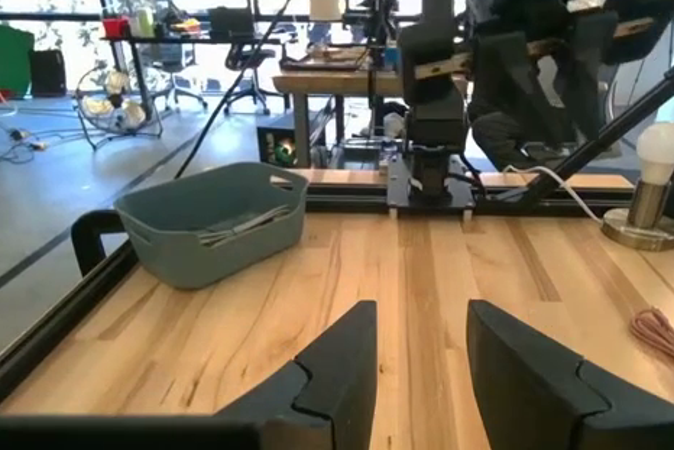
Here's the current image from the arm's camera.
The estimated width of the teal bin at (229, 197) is 8.0 in.
